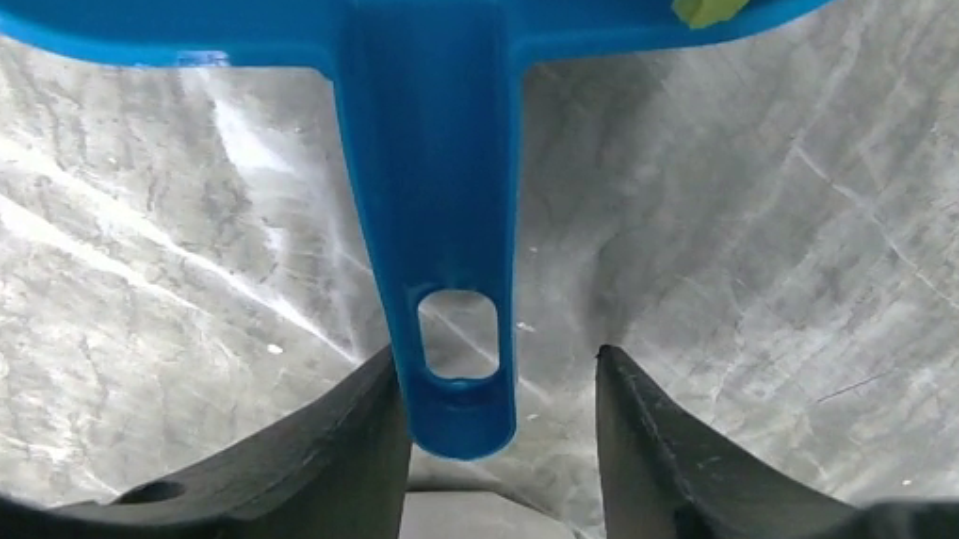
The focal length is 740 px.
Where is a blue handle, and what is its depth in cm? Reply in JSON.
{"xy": [428, 72], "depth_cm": 9.0}
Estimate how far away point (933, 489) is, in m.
0.201
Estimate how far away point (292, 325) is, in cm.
14.4
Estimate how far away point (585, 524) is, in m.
0.202
